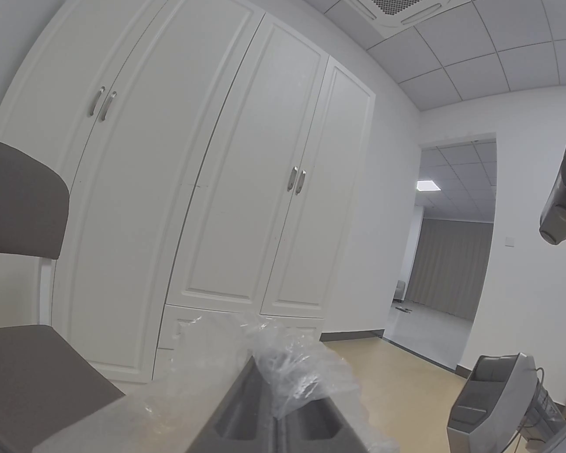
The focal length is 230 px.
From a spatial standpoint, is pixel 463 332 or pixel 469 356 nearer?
pixel 469 356

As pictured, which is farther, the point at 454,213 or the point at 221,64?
the point at 454,213

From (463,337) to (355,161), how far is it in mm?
3821

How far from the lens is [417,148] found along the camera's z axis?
2.538 meters

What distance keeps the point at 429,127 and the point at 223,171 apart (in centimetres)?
286.8

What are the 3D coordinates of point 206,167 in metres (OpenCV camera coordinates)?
(-0.274, -0.213, 0.779)

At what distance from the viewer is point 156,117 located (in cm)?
67.1

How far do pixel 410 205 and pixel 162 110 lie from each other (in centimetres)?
263.1

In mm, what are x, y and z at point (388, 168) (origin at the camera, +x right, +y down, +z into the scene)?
(1093, -610, 2208)

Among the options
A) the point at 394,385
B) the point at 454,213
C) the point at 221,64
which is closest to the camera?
the point at 221,64

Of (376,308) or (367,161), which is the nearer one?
(367,161)

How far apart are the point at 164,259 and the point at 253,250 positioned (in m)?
0.341

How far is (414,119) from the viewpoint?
250.8cm

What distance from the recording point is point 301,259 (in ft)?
3.388

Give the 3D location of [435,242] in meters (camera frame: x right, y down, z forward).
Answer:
(3.932, 0.368, 5.196)

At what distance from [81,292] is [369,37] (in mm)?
2920

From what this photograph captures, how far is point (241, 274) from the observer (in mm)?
884

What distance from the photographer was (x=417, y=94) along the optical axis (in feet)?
7.643

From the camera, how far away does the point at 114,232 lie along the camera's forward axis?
0.631 metres

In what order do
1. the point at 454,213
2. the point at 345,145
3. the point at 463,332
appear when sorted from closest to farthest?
the point at 345,145
the point at 463,332
the point at 454,213

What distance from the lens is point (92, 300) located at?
1.958 feet

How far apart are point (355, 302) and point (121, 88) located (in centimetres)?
230.4

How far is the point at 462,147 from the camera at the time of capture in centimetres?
291.8
